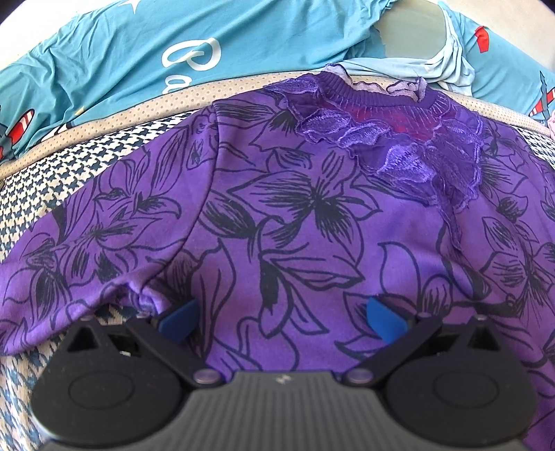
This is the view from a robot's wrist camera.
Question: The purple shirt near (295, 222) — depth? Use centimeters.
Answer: 17.0 centimetres.

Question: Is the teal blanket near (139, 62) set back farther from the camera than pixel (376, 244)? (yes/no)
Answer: Yes.

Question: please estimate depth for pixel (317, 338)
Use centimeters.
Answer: 13.2 centimetres.

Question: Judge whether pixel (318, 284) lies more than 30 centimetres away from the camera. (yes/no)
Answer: No.

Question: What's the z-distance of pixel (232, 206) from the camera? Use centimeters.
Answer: 17.4 centimetres.

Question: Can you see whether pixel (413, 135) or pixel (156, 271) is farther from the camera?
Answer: Pixel (413, 135).

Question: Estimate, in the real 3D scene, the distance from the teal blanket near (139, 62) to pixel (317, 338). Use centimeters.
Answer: 36.0 centimetres.

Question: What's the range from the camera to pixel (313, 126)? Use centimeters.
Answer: 22.4 centimetres.

